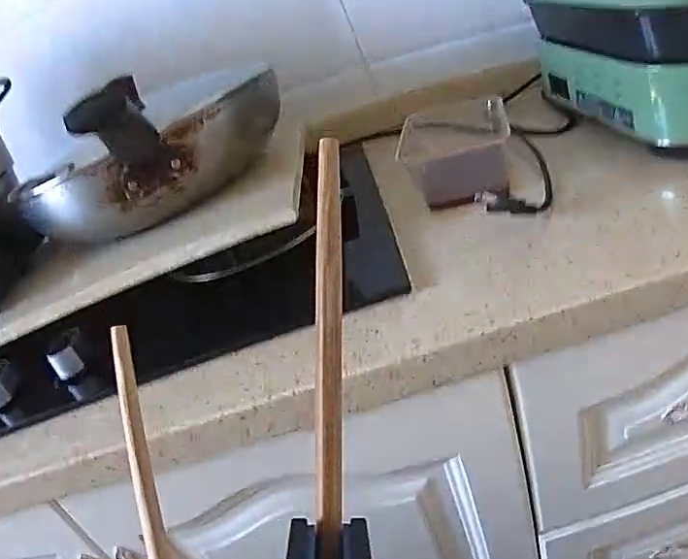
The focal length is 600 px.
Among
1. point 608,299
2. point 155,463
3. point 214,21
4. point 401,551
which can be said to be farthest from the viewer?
point 214,21

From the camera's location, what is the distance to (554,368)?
1.350 feet

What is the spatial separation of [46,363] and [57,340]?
67mm

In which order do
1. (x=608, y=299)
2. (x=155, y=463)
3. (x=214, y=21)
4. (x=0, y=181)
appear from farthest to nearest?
(x=214, y=21) > (x=0, y=181) > (x=155, y=463) > (x=608, y=299)

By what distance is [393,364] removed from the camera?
393 mm

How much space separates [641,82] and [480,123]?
0.650 ft

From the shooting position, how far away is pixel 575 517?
49.6 centimetres

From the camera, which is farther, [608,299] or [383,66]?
[383,66]

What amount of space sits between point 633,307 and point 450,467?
191 mm

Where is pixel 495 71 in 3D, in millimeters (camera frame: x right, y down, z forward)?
(224, -318, 843)

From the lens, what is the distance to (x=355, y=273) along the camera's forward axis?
0.504 meters

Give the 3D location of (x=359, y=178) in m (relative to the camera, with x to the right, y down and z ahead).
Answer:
(0.018, -0.121, 0.705)

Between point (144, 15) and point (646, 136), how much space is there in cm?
68.8

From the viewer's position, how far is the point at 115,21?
794mm

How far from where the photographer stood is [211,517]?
1.551ft

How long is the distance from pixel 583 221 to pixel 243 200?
29.5 centimetres

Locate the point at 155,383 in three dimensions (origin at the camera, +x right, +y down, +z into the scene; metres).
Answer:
(-0.156, 0.083, 0.474)

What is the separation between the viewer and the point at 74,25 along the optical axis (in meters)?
0.789

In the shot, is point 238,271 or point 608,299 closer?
point 608,299

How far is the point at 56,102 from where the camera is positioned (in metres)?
0.841

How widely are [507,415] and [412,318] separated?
4.09 inches

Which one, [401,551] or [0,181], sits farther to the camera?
[0,181]

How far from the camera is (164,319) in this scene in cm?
56.4
